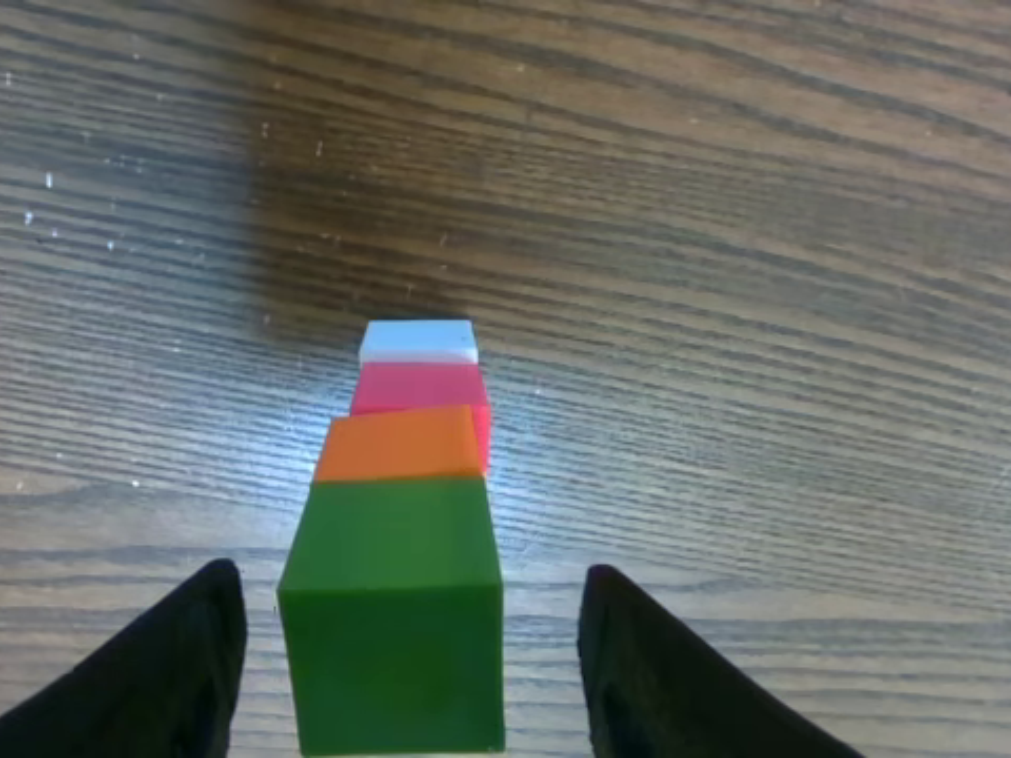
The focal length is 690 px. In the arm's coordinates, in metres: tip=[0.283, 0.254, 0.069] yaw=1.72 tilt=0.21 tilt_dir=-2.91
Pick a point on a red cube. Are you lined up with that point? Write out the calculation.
Red cube: pixel (420, 388)
Where the gripper would land: (409, 598)
Offset right in the picture ≈ 0.000 m
Offset up in the picture ≈ 0.020 m
Picture right, in the arm's axes = (cos(yaw), sin(yaw)) = (cos(1.72), sin(1.72)) = (-0.149, 0.989)
Picture up, in the arm's axes = (-sin(yaw), cos(yaw)) = (-0.989, -0.149)
Move = offset right * picture right + offset up * picture up = 0.000 * (-0.149, 0.989) + 0.020 * (-0.989, -0.149) = (-0.020, -0.003) m
Target = tip + move = (0.283, 0.254) + (-0.020, -0.003) = (0.263, 0.251) m
Distance to move = sqrt((-0.020)^2 + (-0.003)^2) = 0.02022 m
Lined up (within 0.02 m)? 0.02022 >= 0.02, so no
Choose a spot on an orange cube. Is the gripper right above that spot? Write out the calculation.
Orange cube: pixel (401, 445)
Where the gripper would land: (409, 598)
Offset right in the picture ≈ -0.002 m
Offset up in the picture ≈ 0.018 m
Picture right, in the arm's axes = (cos(yaw), sin(yaw)) = (cos(1.72), sin(1.72)) = (-0.149, 0.989)
Picture up, in the arm's axes = (-sin(yaw), cos(yaw)) = (-0.989, -0.149)
Move = offset right * picture right + offset up * picture up = -0.002 * (-0.149, 0.989) + 0.018 * (-0.989, -0.149) = (-0.018, -0.005) m
Target = tip + move = (0.283, 0.254) + (-0.018, -0.005) = (0.265, 0.249) m
Distance to move = sqrt((-0.018)^2 + (-0.005)^2) = 0.019 m
Lined up (within 0.02 m)? 0.019 < 0.02, so yes
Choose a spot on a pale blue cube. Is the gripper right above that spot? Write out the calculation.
Pale blue cube: pixel (420, 340)
Where the gripper would land: (409, 598)
Offset right in the picture ≈ -0.001 m
Offset up in the picture ≈ 0.023 m
Picture right, in the arm's axes = (cos(yaw), sin(yaw)) = (cos(1.72), sin(1.72)) = (-0.149, 0.989)
Picture up, in the arm's axes = (-sin(yaw), cos(yaw)) = (-0.989, -0.149)
Move = offset right * picture right + offset up * picture up = -0.001 * (-0.149, 0.989) + 0.023 * (-0.989, -0.149) = (-0.023, -0.004) m
Target = tip + move = (0.283, 0.254) + (-0.023, -0.004) = (0.260, 0.250) m
Distance to move = sqrt((-0.023)^2 + (-0.004)^2) = 0.023 m
Lined up (within 0.02 m)? 0.023 >= 0.02, so no
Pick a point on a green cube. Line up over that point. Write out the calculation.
Green cube: pixel (394, 601)
Where the gripper would land: (409, 598)
Offset right in the picture ≈ -0.001 m
Offset up in the picture ≈ 0.011 m
Picture right, in the arm's axes = (cos(yaw), sin(yaw)) = (cos(1.72), sin(1.72)) = (-0.149, 0.989)
Picture up, in the arm's axes = (-sin(yaw), cos(yaw)) = (-0.989, -0.149)
Move = offset right * picture right + offset up * picture up = -0.001 * (-0.149, 0.989) + 0.011 * (-0.989, -0.149) = (-0.011, -0.003) m
Target = tip + move = (0.283, 0.254) + (-0.011, -0.003) = (0.272, 0.251) m
Distance to move = sqrt((-0.011)^2 + (-0.003)^2) = 0.011 m
Already lined up (within 0.02 m)? 0.011 < 0.02, so yes
